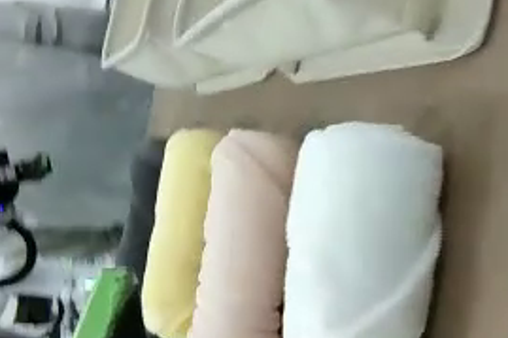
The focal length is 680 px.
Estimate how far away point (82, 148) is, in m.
1.236
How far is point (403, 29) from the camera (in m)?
0.370
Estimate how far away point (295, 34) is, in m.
0.421
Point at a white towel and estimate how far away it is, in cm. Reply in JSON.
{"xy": [348, 306], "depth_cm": 33.6}
